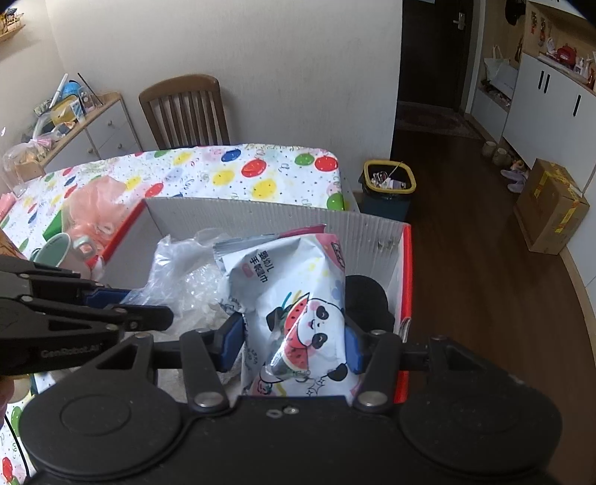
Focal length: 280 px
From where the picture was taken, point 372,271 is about 27.0 centimetres away.
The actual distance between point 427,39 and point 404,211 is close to 197.3 centimetres.
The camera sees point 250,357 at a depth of 12.6 centimetres.
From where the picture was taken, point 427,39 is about 173.5 centimetres away.
